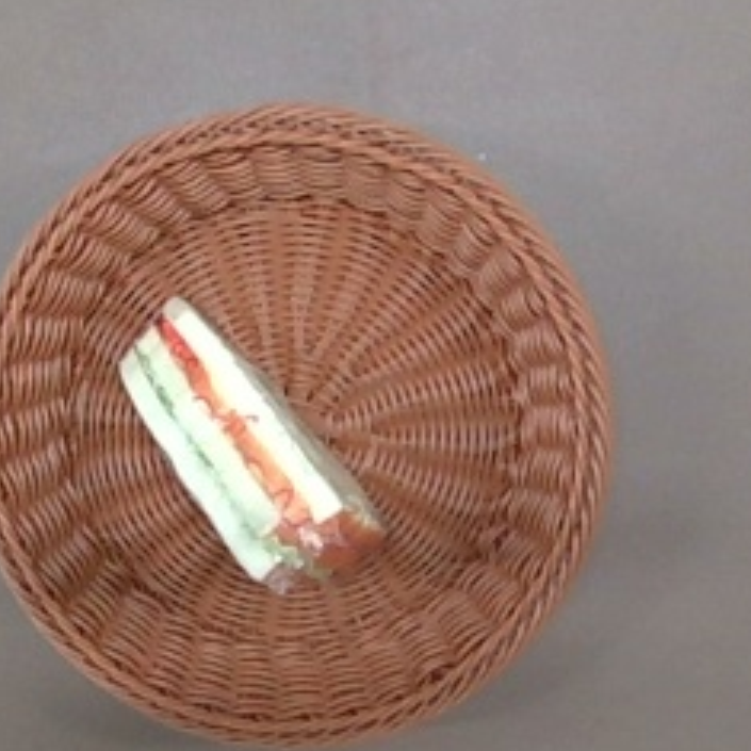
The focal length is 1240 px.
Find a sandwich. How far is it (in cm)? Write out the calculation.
Location: (247, 445)
Edge pixels: (190, 491), (287, 406)
Apparent size = sqrt((287 - 190)^2 + (491 - 406)^2) = 129 px
True size ≈ 5.4 cm
Depth = focal length * true size / apparent size = 1240 * 5.4 / 129 = 51.9 cm
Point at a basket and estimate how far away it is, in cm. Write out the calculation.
Location: (480, 279)
Edge pixels: (63, 202), (515, 654)
Apparent size = sqrt((515 - 63)^2 + (654 - 202)^2) = 639 px
True size ≈ 28.9 cm
Depth = focal length * true size / apparent size = 1240 * 28.9 / 639 = 56.1 cm
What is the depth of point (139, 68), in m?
0.59
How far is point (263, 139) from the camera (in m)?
0.54
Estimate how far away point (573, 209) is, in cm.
60.0
